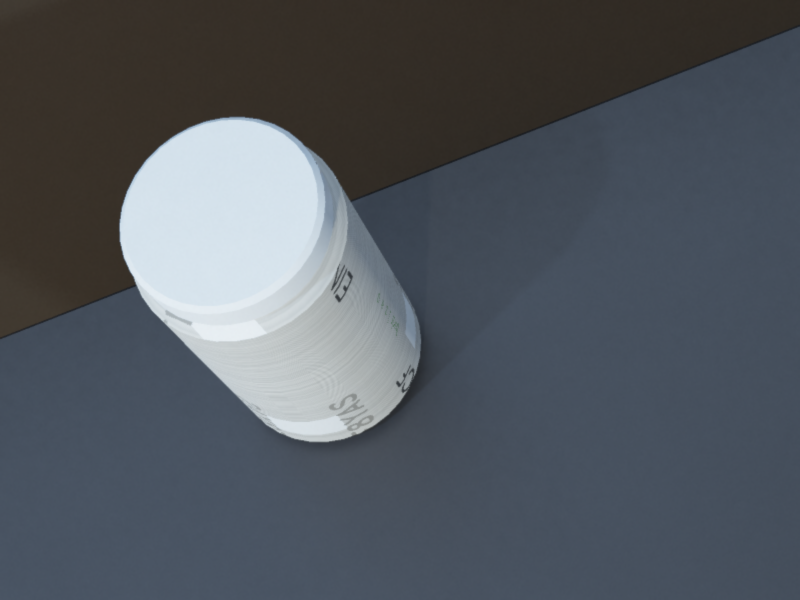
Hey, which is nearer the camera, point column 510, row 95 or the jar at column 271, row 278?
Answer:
jar at column 271, row 278
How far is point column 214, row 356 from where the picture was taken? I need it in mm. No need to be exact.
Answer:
599
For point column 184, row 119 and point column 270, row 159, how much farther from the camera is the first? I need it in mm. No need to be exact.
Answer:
652
